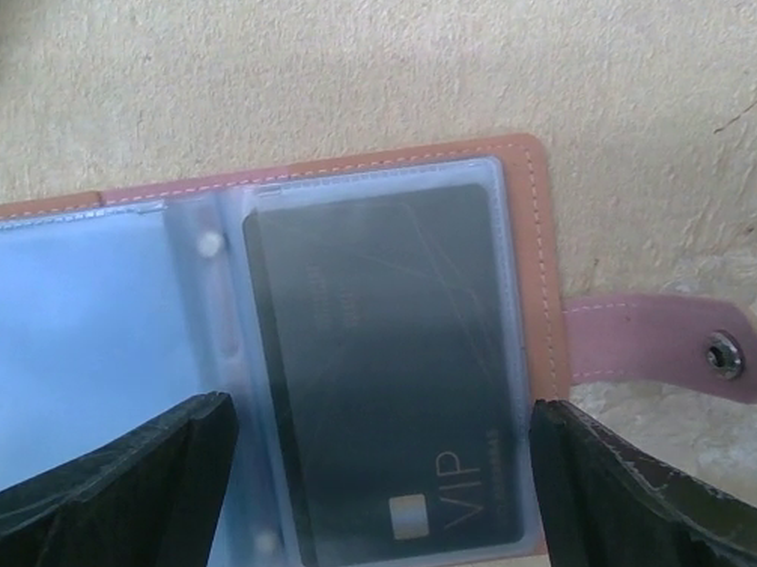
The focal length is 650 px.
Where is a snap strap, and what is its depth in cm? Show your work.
Location: (668, 348)
Endpoints: (666, 382), (676, 295)
Apparent size = √((676 - 666)² + (382 - 295)²) = 88 px
True size ≈ 2.2 cm
Depth = focal length · true size / apparent size = 650 · 2.2 / 88 = 16.3 cm
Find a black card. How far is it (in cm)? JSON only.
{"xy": [384, 363], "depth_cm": 15.6}
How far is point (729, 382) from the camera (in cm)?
16.7
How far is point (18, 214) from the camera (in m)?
0.146
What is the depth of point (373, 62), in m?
0.148
